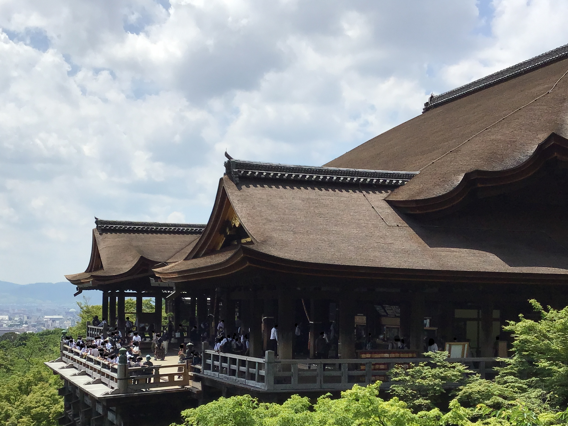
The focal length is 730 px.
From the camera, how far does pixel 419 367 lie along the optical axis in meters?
15.9

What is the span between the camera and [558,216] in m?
21.5

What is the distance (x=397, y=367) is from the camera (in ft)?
53.0

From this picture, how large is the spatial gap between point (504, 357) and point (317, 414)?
9.24m

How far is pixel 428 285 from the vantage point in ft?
60.1

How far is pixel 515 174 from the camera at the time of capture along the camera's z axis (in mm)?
20433

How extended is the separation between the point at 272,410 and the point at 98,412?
12.5 meters

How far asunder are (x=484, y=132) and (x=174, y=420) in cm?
1406

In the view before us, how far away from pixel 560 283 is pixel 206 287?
10.9 meters

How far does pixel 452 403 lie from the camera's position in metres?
10.4

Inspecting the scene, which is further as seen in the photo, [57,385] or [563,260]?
[57,385]

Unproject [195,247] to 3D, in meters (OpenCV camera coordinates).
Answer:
(-2.82, 1.09, 23.13)

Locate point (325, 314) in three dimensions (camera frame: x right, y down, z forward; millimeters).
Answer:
(1357, 3360, 24162)

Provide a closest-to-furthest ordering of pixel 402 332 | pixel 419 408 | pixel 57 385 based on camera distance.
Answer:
pixel 419 408 < pixel 402 332 < pixel 57 385

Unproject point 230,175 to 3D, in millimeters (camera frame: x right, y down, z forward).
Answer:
(-1539, -1068, 20939)

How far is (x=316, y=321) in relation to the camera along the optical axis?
23.9 metres

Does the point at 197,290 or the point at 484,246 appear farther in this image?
the point at 197,290

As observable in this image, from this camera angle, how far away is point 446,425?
13.1m

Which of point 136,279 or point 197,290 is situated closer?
point 197,290

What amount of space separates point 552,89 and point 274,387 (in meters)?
17.5

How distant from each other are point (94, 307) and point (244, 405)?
55.4 metres

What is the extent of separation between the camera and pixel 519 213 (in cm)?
2122

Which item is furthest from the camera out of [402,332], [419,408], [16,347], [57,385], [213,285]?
[16,347]
